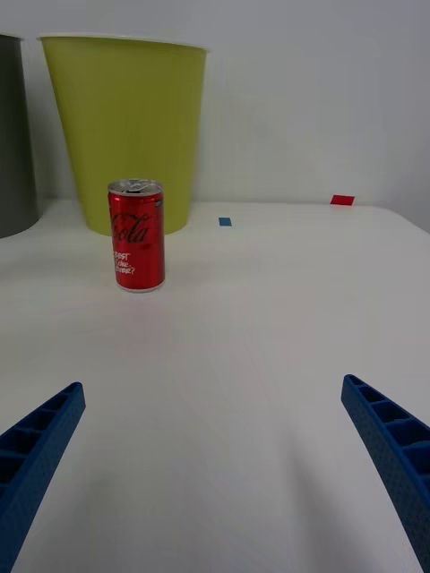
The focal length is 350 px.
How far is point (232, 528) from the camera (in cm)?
17.9
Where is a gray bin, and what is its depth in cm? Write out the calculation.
Pixel: (13, 134)
Edges: (19, 38), (19, 232)
Size in pixels = 232 - 38 = 194 px
Physical size ≈ 23.3 cm
Distance = focal length × physical size / size in pixels = 350 × 23.3 / 194 = 42.0 cm
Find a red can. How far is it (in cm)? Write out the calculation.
Pixel: (136, 236)
Edges: (135, 180), (137, 290)
Size in pixels = √((137 - 135)² + (290 - 180)²) = 110 px
Physical size ≈ 10.9 cm
Distance = focal length × physical size / size in pixels = 350 × 10.9 / 110 = 34.7 cm
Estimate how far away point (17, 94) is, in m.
0.423
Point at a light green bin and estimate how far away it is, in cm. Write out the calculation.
Pixel: (125, 125)
Edges: (106, 234), (123, 39)
Size in pixels = √((123 - 106)² + (234 - 39)²) = 196 px
Physical size ≈ 23.0 cm
Distance = focal length × physical size / size in pixels = 350 × 23.0 / 196 = 41.1 cm
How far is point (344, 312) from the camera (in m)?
0.358
